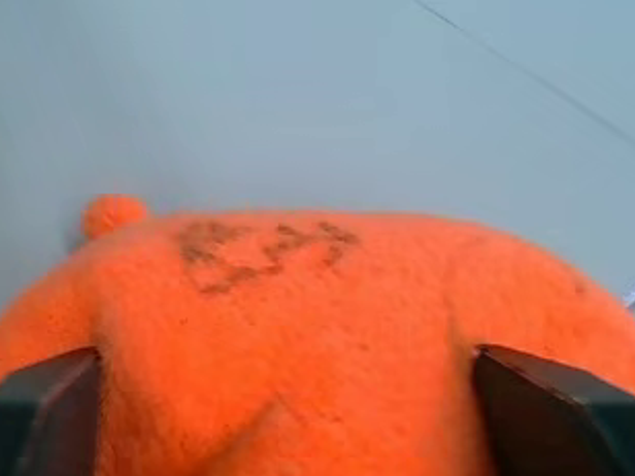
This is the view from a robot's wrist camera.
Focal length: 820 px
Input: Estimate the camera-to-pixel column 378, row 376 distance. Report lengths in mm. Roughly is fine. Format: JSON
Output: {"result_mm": 94}
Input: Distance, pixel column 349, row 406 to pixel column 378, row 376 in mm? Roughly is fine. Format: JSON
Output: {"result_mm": 6}
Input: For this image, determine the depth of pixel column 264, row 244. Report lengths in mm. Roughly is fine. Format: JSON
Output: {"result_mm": 107}
